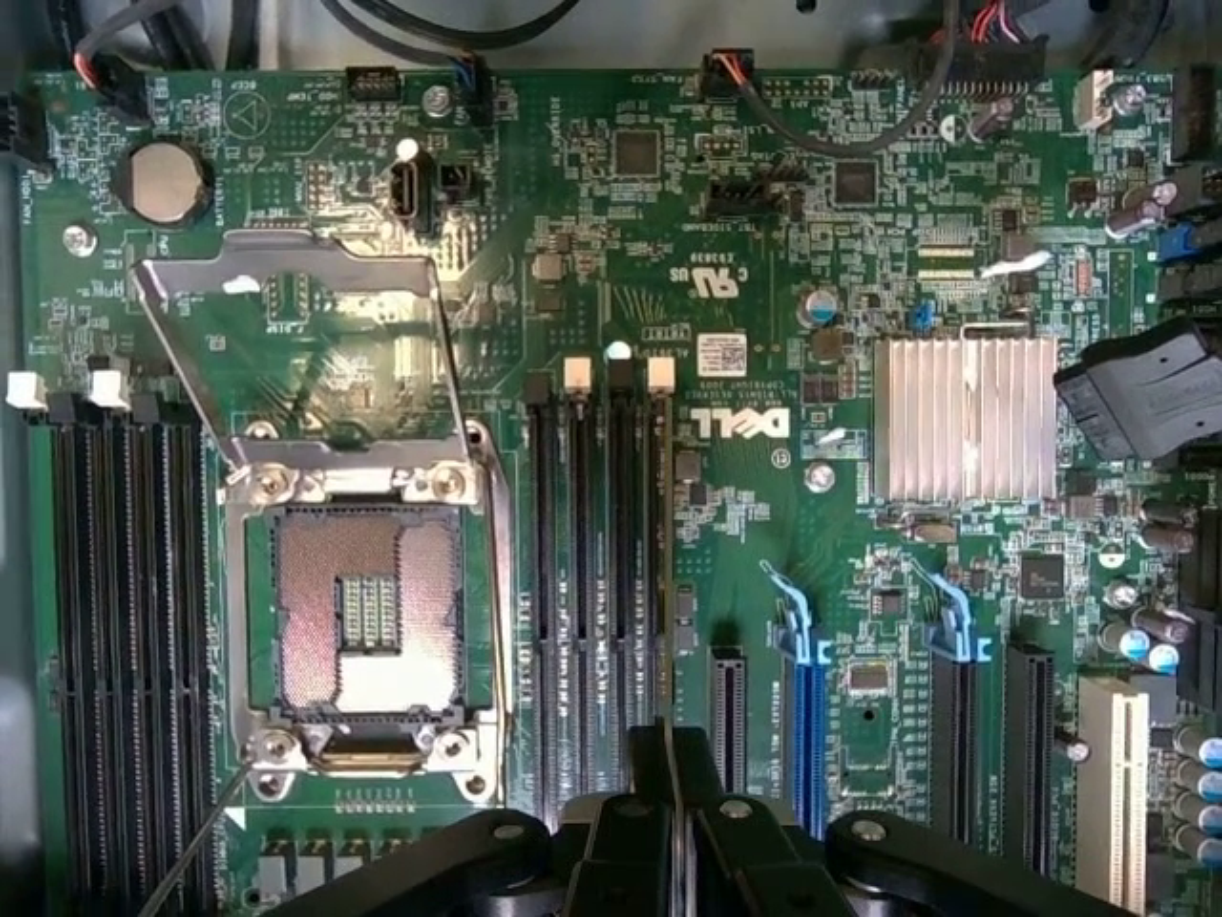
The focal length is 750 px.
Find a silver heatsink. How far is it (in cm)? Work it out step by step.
Location: (965, 409)
Opposite edges: (875, 420), (1054, 420)
Size in pixels = 1054 − 875 = 179 px
True size ≈ 4.5 cm
Depth = focal length × true size / size in pixels = 750 × 4.5 / 179 = 18.9 cm
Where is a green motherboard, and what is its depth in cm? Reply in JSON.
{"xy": [673, 339], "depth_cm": 20.2}
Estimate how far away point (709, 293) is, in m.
0.201
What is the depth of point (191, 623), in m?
0.202
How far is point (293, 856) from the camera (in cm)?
20.4
